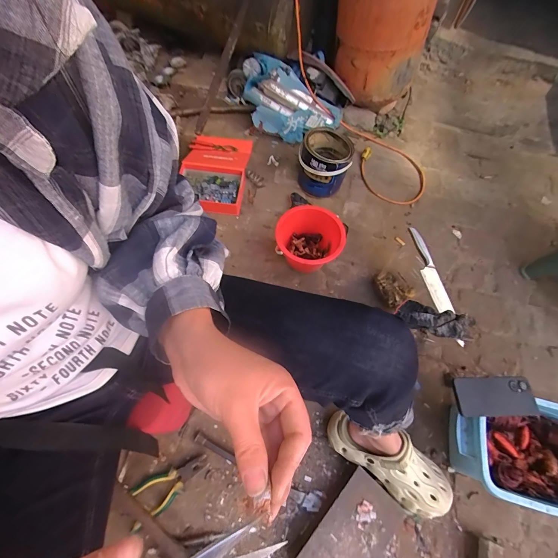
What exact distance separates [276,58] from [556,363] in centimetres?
125.7

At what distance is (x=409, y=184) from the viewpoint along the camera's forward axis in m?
1.039

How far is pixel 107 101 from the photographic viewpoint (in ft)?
0.616

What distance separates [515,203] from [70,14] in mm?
1262

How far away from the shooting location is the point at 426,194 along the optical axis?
1017 millimetres

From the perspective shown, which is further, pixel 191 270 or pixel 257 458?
pixel 191 270

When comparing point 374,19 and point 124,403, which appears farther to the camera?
point 374,19

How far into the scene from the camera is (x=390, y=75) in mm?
1035

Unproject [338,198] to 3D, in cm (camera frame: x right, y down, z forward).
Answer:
(20.2, -27.3, 100.2)

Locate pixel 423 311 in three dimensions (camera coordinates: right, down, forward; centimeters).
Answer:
(31.3, 7.1, 64.1)

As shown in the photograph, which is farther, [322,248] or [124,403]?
[322,248]

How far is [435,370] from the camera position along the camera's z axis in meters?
0.765

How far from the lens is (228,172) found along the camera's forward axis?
100.5cm

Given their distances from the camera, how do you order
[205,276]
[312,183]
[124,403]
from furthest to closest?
[312,183] → [124,403] → [205,276]

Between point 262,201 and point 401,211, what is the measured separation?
466mm

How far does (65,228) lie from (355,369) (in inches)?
11.13

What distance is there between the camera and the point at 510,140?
3.703 feet

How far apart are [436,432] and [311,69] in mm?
1165

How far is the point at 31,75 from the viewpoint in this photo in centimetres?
13.1

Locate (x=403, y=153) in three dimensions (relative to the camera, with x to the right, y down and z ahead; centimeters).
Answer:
(46.9, -47.2, 110.9)

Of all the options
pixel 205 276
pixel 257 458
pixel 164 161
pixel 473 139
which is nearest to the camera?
pixel 257 458

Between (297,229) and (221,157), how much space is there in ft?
1.371

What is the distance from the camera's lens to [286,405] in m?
0.227
